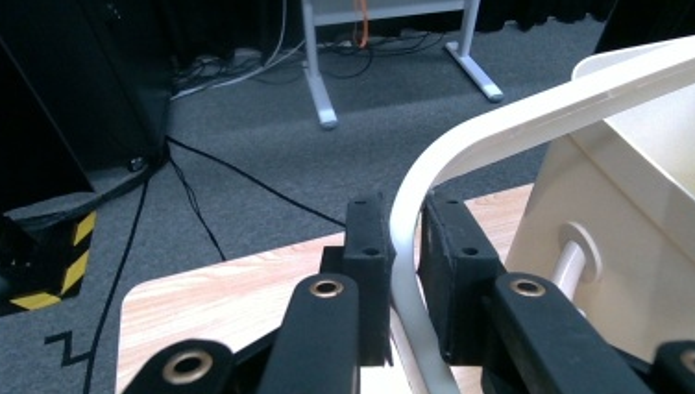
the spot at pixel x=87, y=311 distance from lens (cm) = 112
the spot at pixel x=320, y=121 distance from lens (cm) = 163
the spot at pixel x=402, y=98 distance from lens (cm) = 176
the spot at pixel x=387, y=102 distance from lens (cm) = 174
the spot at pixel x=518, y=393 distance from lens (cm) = 6
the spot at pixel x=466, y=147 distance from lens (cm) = 11
